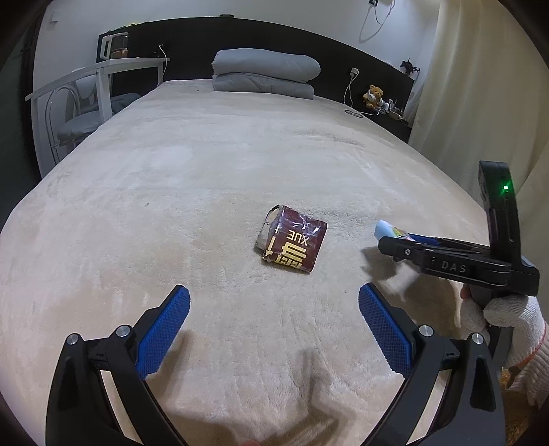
<question>How big is the depth gap between point (418,195) and point (107,234)?
[a] 2.9 centimeters
[b] 25.0 centimeters
[c] 6.0 centimeters
[d] 12.2 centimeters</question>
<answer>b</answer>
<question>What's the camera depth reading for point (156,274)?
[a] 11.5 centimeters
[b] 16.7 centimeters</question>
<answer>b</answer>
<question>Find the real distance, not the image one, between point (418,195) and point (136,300).
[a] 34.8 centimeters
[b] 21.7 centimeters
[c] 55.9 centimeters</question>
<answer>c</answer>
<question>How much depth separates point (231,220) from point (359,119)?
[a] 93.0 centimeters
[b] 154.1 centimeters</question>
<answer>a</answer>
<question>camera distance: point (136,300) less than point (282,49)?
[a] No
[b] Yes</question>
<answer>b</answer>
<question>Find the real distance, not the image one, between point (107,234) and point (231,220).
[a] 21.5 centimeters
[b] 32.5 centimeters
[c] 14.2 centimeters
[d] 9.4 centimeters</question>
<answer>c</answer>
<question>how far is point (359,119) from point (282,49) in real life
[a] 162.6 centimeters
[b] 47.5 centimeters
[c] 87.8 centimeters</question>
<answer>c</answer>
